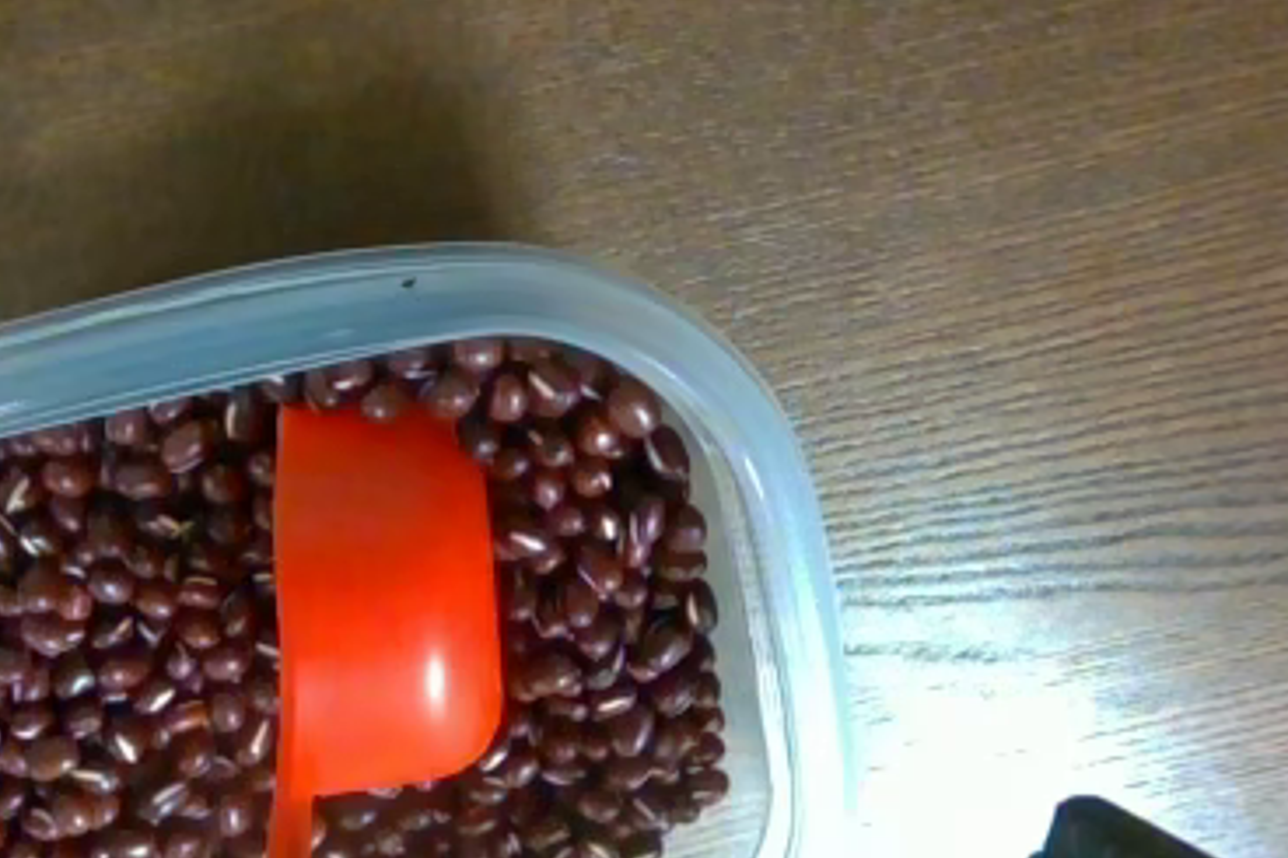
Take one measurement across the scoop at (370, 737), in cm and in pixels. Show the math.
Physical size ≈ 2.9 cm
Edge pixels: (281, 734), (487, 743)
Size in pixels = √((487 − 281)² + (743 − 734)²) = 206 px
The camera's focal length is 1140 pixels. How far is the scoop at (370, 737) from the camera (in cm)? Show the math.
Depth = focal length × physical size / size in pixels = 1140 × 2.9 / 206 = 16.0 cm
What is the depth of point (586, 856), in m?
0.173
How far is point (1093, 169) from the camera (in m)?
0.204
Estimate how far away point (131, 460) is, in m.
0.157
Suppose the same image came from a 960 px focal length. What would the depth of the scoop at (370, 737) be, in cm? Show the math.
Depth = focal length × physical size / size in pixels = 960 × 2.9 / 206 = 13.5 cm
